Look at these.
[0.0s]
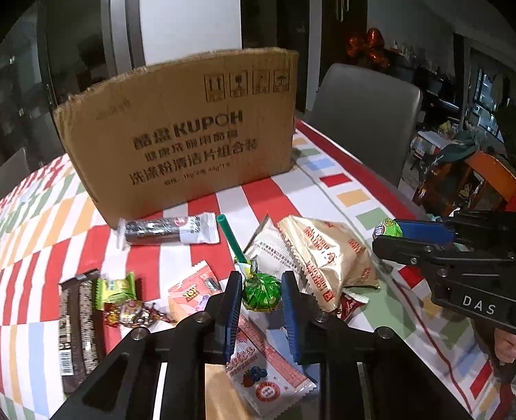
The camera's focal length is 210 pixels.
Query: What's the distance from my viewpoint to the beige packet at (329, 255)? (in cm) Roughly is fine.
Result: approx. 12 centimeters
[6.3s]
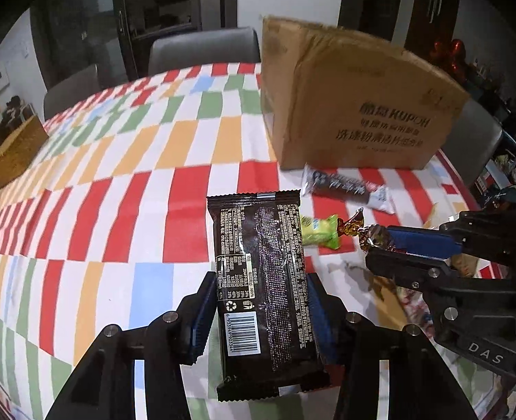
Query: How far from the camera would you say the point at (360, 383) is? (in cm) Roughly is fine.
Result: approx. 4 centimeters
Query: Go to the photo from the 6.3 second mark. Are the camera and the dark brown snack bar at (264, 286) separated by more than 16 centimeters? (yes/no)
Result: no
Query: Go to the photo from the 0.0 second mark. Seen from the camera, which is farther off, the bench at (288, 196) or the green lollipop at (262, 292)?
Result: the bench
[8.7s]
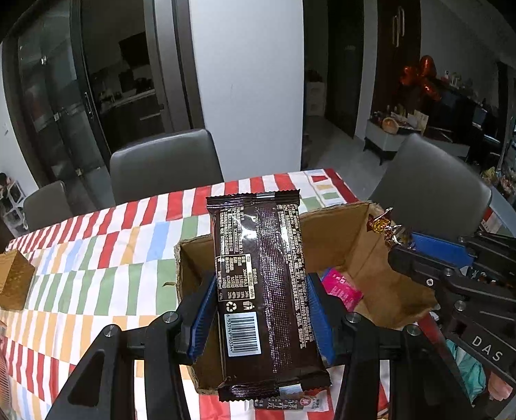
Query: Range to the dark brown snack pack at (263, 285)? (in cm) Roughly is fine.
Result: approx. 10 centimeters
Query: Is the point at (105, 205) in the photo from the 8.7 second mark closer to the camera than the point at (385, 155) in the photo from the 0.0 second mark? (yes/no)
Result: no
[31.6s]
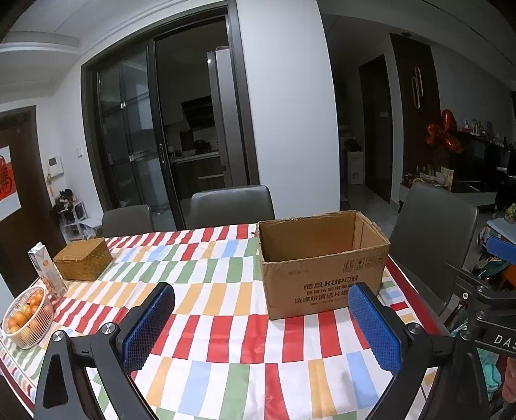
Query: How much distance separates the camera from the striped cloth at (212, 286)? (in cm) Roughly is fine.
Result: approx. 50 centimeters
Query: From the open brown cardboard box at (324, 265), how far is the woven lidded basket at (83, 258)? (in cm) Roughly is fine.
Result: approx. 72 centimeters
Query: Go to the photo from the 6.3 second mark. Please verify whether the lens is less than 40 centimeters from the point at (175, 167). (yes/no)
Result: yes
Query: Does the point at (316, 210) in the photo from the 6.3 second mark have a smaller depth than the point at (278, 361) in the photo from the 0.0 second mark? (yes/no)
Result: no
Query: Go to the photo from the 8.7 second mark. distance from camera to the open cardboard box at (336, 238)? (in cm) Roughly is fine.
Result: approx. 26 centimeters
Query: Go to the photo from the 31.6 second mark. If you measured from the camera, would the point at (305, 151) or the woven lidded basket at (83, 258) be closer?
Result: the woven lidded basket at (83, 258)
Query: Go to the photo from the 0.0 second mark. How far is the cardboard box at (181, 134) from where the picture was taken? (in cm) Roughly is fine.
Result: approx. 17 centimeters
